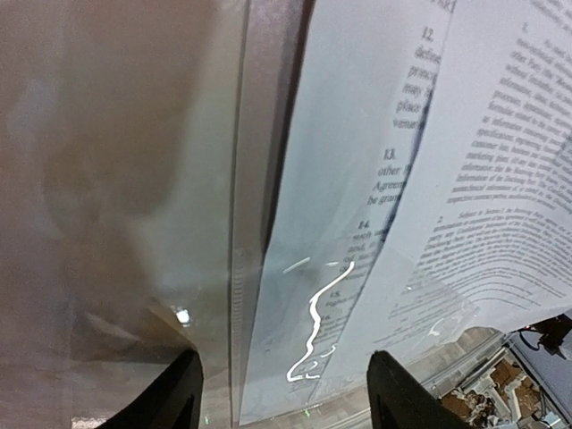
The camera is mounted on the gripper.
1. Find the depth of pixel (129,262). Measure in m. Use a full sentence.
Measured from the camera, pixel (129,262) is 0.063 metres away.
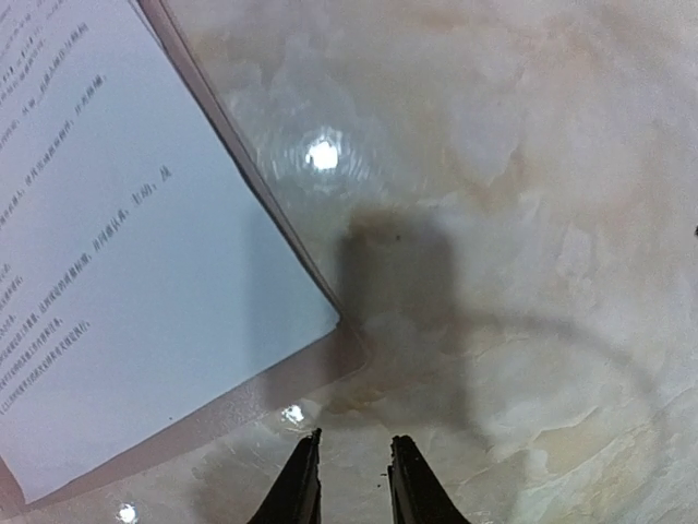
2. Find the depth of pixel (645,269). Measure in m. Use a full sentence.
Measured from the camera, pixel (645,269) is 0.113 metres away.
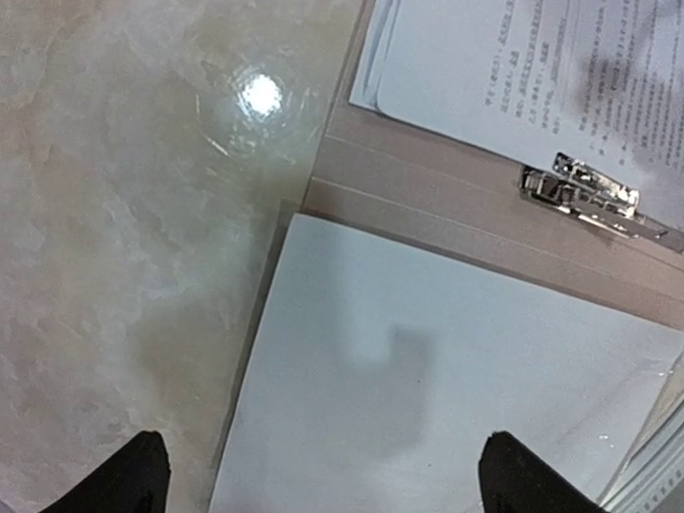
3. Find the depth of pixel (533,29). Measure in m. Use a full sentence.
Measured from the camera, pixel (533,29) is 0.192 metres away.
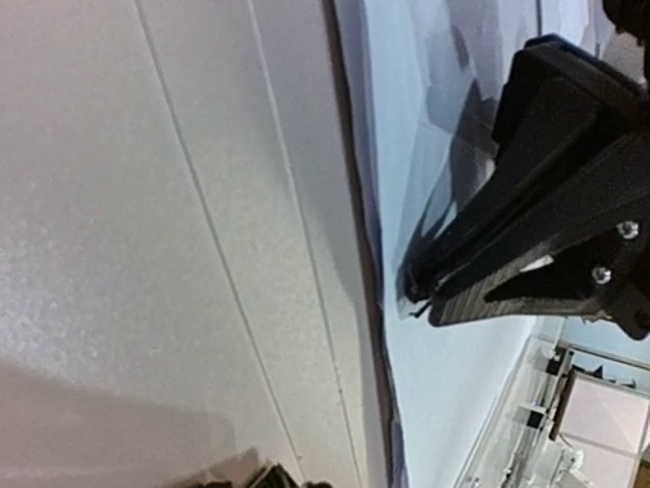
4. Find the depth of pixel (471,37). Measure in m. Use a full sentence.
Measured from the camera, pixel (471,37) is 0.158 metres away.
